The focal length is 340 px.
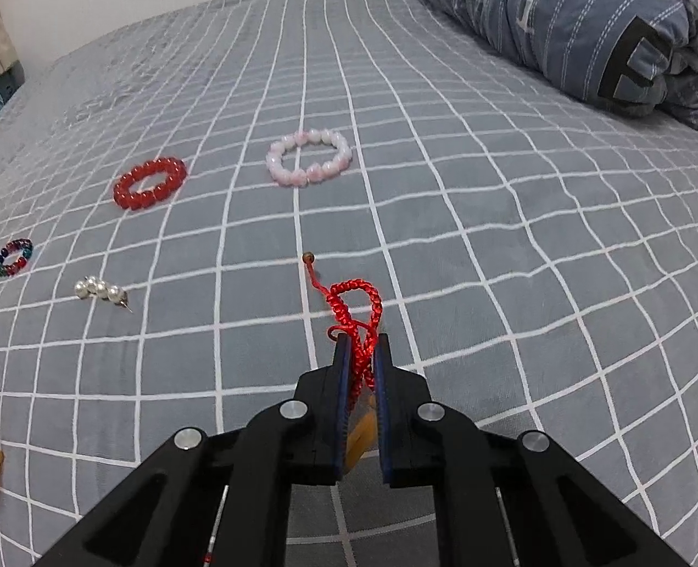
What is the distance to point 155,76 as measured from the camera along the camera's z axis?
1.545ft

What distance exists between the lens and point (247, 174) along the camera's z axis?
0.804 feet

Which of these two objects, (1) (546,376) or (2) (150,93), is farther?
(2) (150,93)

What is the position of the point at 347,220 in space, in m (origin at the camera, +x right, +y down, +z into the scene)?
(-0.001, -0.040, 0.210)

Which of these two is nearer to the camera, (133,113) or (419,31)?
(133,113)

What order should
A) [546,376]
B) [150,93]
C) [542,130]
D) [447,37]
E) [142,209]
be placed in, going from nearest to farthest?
1. [546,376]
2. [142,209]
3. [542,130]
4. [150,93]
5. [447,37]

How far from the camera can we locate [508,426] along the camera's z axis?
135mm

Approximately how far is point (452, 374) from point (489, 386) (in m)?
0.019

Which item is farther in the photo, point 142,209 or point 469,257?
point 142,209

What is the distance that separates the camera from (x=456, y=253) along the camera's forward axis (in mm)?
190

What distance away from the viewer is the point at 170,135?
30.9 cm

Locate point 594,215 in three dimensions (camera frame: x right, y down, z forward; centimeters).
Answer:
(17.8, -4.7, 19.5)

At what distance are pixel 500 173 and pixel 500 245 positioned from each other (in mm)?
70

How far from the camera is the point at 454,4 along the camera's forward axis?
47.2 centimetres

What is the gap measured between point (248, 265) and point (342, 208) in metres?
0.071

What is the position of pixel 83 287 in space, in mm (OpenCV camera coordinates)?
(-184, 7, 181)

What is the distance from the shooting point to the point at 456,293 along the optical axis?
176 mm

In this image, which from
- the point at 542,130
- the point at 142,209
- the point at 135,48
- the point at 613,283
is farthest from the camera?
the point at 135,48

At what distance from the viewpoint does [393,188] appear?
0.733ft

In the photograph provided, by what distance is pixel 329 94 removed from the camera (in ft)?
1.097

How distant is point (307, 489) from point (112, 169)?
1.144 feet

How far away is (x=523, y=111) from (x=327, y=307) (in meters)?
0.294
